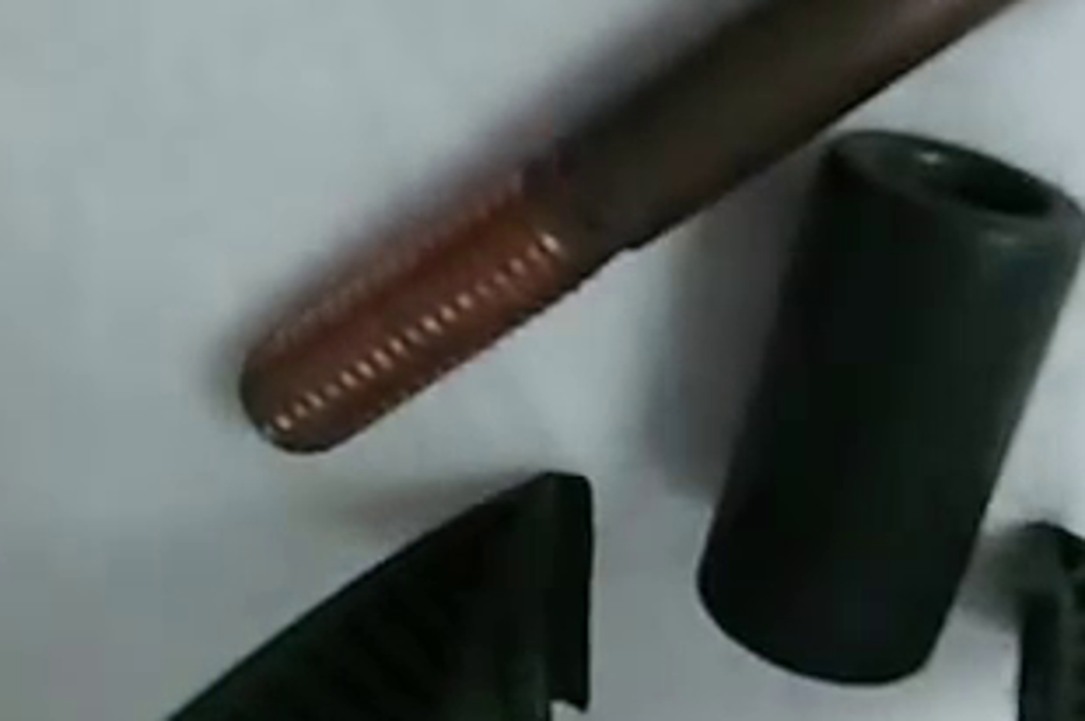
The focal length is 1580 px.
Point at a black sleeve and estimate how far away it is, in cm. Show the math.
Pixel: (890, 397)
Edges: (788, 670), (971, 152)
Span in the image = √((971 − 788)² + (670 − 152)²) = 549 px
Actual span ≈ 4.4 cm
Depth = focal length × actual span / span in the image = 1580 × 4.4 / 549 = 12.7 cm
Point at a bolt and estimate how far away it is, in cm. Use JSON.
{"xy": [754, 96], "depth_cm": 11.3}
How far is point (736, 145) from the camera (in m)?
0.115
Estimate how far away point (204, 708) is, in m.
0.103
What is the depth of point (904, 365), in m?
0.116
